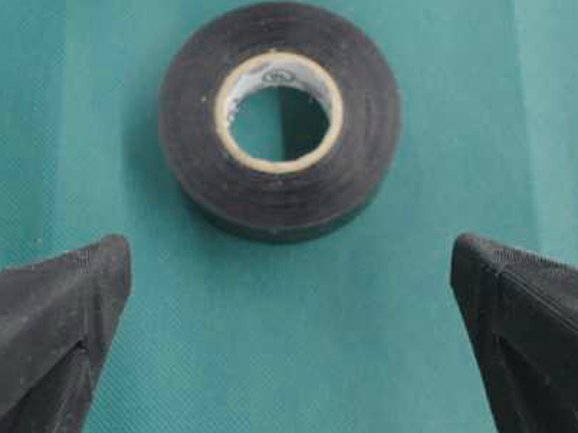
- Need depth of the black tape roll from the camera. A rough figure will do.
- Around 0.27 meters
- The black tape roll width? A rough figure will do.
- Around 0.07 meters
